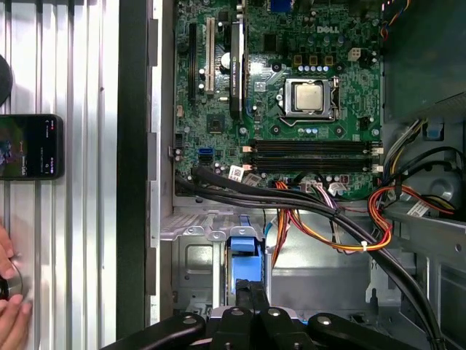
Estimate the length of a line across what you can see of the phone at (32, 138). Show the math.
True size ~ 8.0 cm
Edges: (32, 114), (32, 179)
Size in the image = 179 - 114 = 65 px
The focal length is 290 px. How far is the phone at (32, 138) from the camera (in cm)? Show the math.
Depth = focal length * true size / size in the image = 290 * 8.0 / 65 = 35.7 cm
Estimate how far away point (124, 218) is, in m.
0.185
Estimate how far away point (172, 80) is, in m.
0.343
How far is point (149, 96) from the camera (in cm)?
18.8
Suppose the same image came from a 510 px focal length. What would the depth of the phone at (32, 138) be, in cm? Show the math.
Depth = focal length * true size / size in the image = 510 * 8.0 / 65 = 62.8 cm
